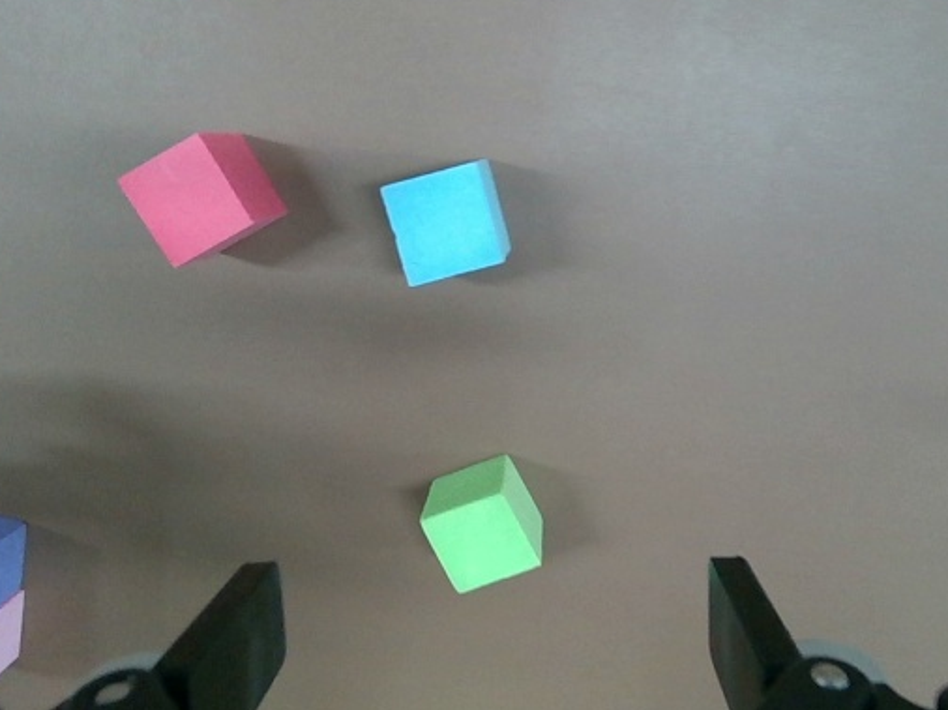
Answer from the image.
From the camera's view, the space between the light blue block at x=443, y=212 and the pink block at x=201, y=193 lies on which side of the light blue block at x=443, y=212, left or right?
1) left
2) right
1
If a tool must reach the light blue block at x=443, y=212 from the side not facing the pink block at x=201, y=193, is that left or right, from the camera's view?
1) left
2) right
2
